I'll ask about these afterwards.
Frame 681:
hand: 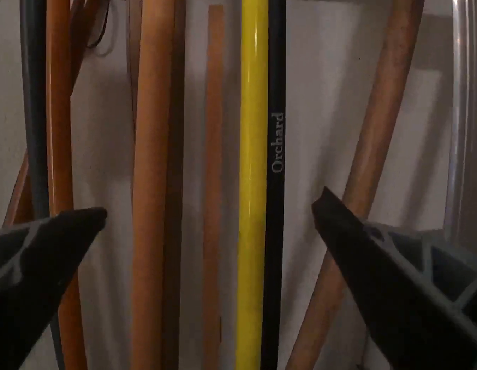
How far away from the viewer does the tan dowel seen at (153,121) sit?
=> 0.306 metres.
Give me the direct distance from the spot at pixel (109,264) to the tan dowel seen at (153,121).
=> 0.289 metres.
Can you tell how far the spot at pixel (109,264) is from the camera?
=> 0.506 metres.
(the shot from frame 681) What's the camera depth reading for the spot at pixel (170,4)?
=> 0.292 metres.
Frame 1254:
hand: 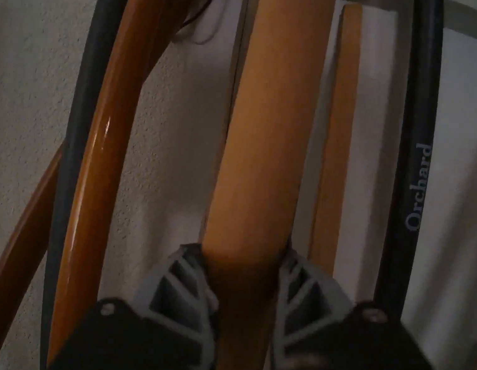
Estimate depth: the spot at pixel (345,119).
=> 0.253 metres.
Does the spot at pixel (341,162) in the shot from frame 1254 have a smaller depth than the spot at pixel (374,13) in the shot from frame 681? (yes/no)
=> Yes.
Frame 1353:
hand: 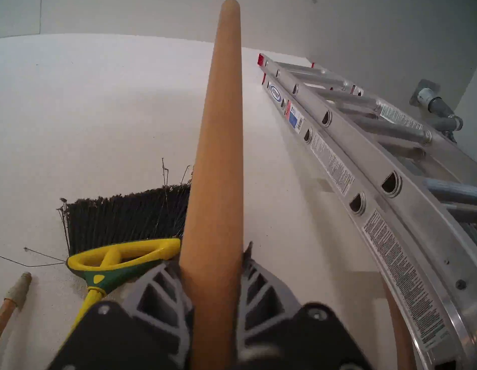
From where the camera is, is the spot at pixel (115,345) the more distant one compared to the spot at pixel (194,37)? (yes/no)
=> No.
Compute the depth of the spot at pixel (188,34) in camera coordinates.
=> 1.774 metres.
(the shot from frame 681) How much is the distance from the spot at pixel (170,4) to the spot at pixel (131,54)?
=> 0.075 metres.
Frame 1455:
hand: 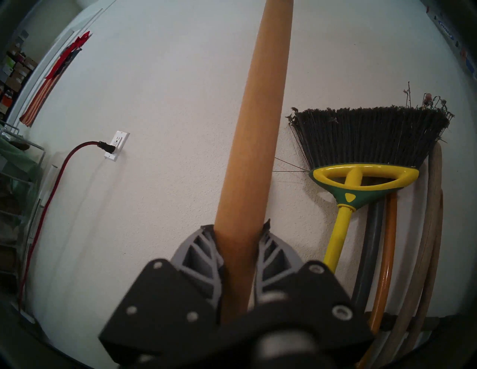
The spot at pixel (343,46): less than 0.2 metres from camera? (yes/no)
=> No.
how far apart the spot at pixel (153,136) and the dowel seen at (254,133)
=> 0.560 metres.
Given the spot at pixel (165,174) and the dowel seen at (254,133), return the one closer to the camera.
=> The dowel seen at (254,133).
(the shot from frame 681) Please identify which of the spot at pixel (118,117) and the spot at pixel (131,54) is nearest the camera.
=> The spot at pixel (131,54).
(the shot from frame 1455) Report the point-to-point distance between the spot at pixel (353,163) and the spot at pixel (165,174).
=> 0.476 metres.
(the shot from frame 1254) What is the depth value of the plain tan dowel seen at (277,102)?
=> 0.099 metres.
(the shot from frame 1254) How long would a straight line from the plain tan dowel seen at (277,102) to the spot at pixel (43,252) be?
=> 0.234 metres.
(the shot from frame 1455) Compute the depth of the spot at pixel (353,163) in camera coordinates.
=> 0.338 metres.
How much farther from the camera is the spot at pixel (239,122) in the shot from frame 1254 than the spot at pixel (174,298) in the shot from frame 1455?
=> 0.045 metres.
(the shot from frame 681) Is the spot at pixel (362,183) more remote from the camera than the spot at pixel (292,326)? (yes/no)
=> No.
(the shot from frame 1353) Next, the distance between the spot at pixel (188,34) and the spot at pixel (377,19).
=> 1.483 metres.
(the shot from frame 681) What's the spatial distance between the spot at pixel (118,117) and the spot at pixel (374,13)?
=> 0.378 metres.
